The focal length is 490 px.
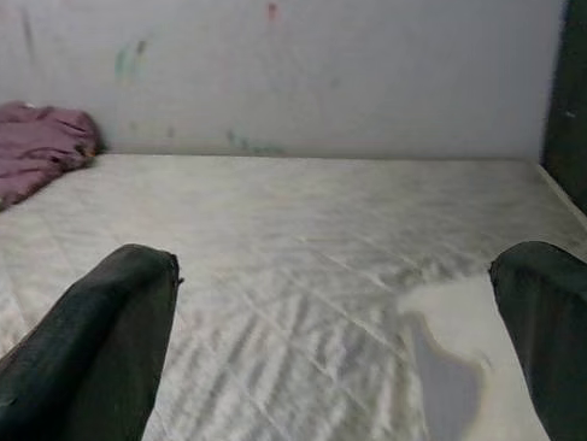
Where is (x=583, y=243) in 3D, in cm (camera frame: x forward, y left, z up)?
(83.6, -50.5, -4.1)

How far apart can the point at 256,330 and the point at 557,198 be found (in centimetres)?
72.2

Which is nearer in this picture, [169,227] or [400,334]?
[400,334]

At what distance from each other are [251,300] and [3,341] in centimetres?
34.3

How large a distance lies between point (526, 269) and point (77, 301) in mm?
77

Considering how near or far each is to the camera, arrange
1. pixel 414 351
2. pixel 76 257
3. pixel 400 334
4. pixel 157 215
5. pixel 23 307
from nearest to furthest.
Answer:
pixel 414 351, pixel 400 334, pixel 23 307, pixel 76 257, pixel 157 215

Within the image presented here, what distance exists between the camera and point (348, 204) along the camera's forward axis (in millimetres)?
1051

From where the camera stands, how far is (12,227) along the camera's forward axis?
1037 millimetres

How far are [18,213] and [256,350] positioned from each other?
0.755 m

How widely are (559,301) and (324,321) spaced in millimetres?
618

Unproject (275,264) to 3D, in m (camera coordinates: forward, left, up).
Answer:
(0.830, 0.030, -0.074)

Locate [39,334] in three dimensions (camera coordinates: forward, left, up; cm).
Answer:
(6.5, 3.4, -1.5)

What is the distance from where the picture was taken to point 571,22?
1050 mm

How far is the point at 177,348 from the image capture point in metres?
0.640

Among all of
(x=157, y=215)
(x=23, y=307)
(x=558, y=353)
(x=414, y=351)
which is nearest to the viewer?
(x=558, y=353)

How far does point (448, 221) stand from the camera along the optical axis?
948 mm

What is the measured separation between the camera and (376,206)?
3.375ft

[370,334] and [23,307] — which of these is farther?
[23,307]

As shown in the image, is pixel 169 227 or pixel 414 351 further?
pixel 169 227

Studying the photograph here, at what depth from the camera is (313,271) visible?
2.634ft

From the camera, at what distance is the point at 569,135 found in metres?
1.029

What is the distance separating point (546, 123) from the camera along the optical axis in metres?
1.179

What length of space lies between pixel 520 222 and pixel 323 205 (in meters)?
0.391
